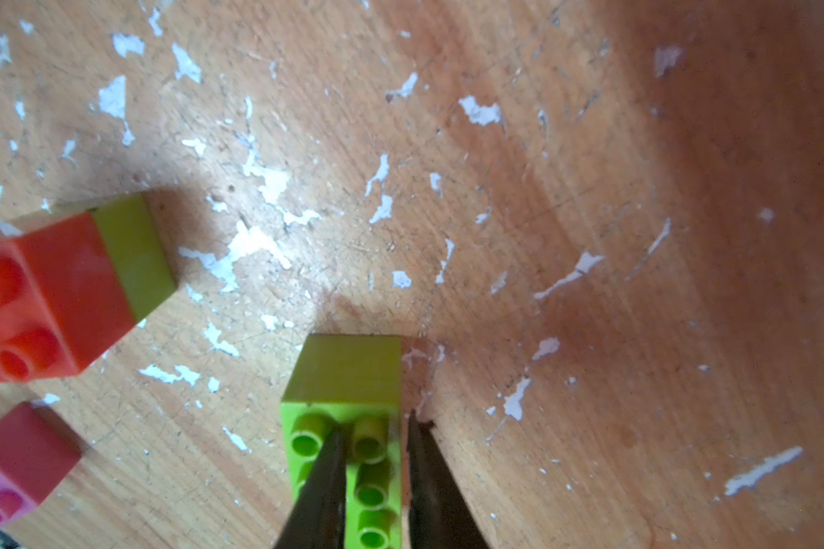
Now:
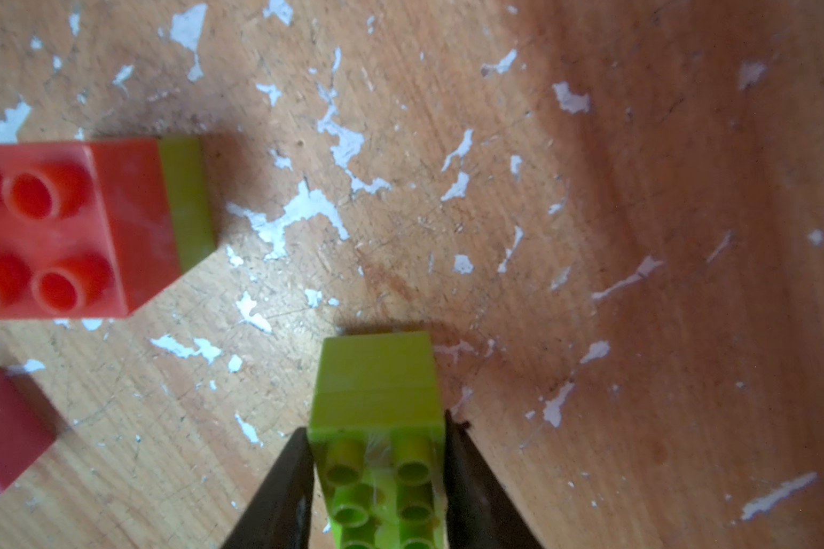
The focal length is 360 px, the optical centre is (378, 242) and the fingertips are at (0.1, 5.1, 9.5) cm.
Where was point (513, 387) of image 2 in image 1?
[471, 386]
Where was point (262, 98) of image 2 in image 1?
[190, 152]
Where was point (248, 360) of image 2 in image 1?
[224, 381]
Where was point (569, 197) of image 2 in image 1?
[494, 205]
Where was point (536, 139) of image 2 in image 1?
[452, 155]
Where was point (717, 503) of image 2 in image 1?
[697, 481]
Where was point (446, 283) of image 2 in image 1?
[388, 298]
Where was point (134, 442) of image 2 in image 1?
[143, 455]
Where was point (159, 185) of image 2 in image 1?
[100, 251]
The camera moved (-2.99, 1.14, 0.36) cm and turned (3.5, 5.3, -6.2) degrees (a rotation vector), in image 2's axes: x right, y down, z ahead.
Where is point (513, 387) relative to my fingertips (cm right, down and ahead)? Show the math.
Match in image 1: (471, 386)
Lens distortion: small
Without the rotation = (471, 386) rotated by (-3.5, -5.3, 6.2) degrees = (421, 417)
Parallax in x = 421 - 513 = -92 px
Pixels from centre = 421 - 378 = 43 px
Depth = (focal length * move right - pixels from centre * move ahead) / parallax = (360 * (-2.99) - 43 * 0.36) / (-92) = (-1076.4 - 15.48) / (-92) = -1091.88 / (-92) = 11.9 cm
Right of the camera ~ 4.5 cm
Down from the camera ~ 4.5 cm
Offset = (right, down, depth) - fingertips = (4.5, 4.5, 11.9) - (0.1, 5.1, 9.5) = (4.4, -0.6, 2.4) cm
Would closing now pinch that exact spot? no
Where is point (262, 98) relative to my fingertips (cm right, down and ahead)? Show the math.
Match in image 1: (190, 152)
Lens distortion: small
Without the rotation = (190, 152) rotated by (-3.5, -5.3, 6.2) degrees = (159, 149)
Parallax in x = 159 - 262 = -103 px
Pixels from centre = 159 - 378 = -219 px
Depth = (focal length * move right - pixels from centre * move ahead) / parallax = (360 * (-2.99) - (-219) * 0.36) / (-103) = (-1076.4 - (-78.84)) / (-103) = -997.56 / (-103) = 9.7 cm
Right of the camera ~ -3.1 cm
Down from the camera ~ -3.6 cm
Offset = (right, down, depth) - fingertips = (-3.1, -3.6, 9.7) - (0.1, 5.1, 9.5) = (-3.2, -8.7, 0.2) cm
Would closing now pinch that exact spot? no
